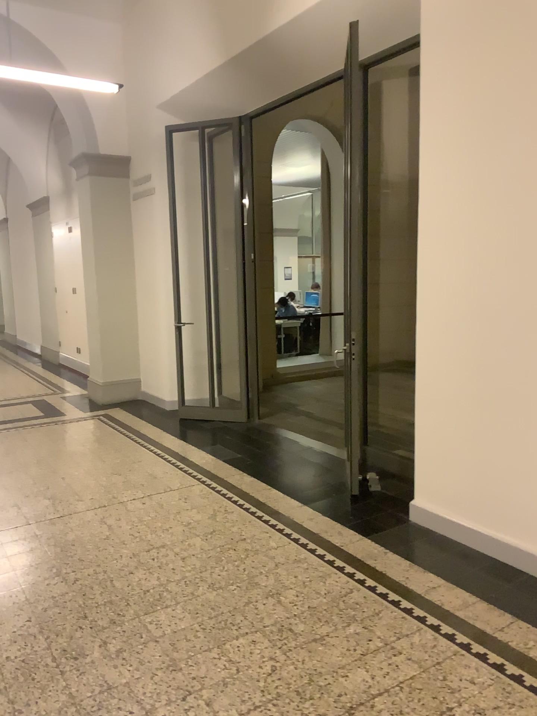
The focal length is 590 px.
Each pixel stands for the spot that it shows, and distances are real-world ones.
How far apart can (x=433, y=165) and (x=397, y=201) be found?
1.52m

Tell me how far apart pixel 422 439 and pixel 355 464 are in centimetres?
124

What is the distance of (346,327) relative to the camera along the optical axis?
4898 millimetres

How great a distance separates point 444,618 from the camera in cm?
264

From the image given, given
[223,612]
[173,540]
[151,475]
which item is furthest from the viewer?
[151,475]

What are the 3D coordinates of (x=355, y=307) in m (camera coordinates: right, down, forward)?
(0.70, -0.34, 4.76)

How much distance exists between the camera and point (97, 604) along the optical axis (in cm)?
281

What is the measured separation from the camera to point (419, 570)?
10.1 ft

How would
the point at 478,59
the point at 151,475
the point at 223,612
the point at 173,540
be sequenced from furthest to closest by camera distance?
the point at 151,475 > the point at 173,540 > the point at 478,59 > the point at 223,612

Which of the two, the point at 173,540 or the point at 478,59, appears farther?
the point at 173,540

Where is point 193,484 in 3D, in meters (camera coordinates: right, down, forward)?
(-0.55, 0.99, 4.41)

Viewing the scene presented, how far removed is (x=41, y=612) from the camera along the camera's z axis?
276 centimetres

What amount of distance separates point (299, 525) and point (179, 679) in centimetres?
147

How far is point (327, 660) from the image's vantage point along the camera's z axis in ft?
7.84

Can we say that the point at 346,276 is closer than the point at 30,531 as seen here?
No

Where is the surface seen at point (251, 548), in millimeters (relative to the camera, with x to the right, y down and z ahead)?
(-88, 1120, 3363)

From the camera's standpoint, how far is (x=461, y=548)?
3.31m

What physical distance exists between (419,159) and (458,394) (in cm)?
136

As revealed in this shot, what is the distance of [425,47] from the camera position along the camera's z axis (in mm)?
3338

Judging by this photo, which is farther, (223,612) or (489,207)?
(489,207)

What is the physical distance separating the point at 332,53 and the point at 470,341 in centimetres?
264

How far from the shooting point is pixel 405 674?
230 centimetres

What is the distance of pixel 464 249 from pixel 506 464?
118 centimetres
